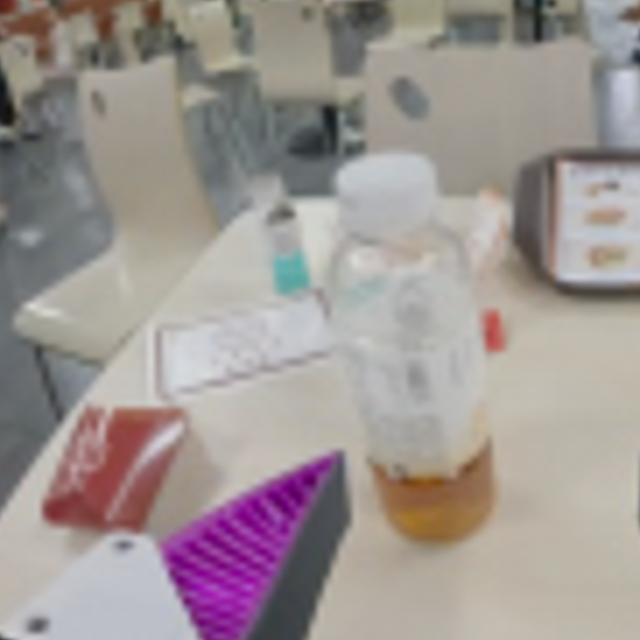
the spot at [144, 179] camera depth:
52.8 inches
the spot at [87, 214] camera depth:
121.2 inches
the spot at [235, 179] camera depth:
130.2 inches
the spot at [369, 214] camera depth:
9.1 inches
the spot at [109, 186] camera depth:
56.3 inches
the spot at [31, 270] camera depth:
104.2 inches
